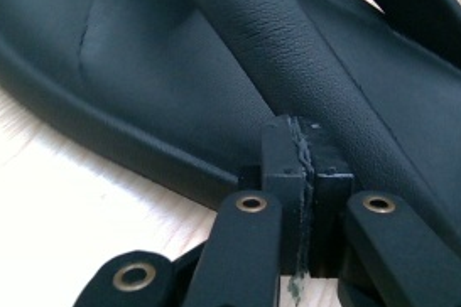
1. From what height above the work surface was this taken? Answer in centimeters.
13.0 centimetres
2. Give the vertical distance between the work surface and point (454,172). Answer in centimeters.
0.0 centimetres
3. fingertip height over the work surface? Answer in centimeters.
3.0 centimetres
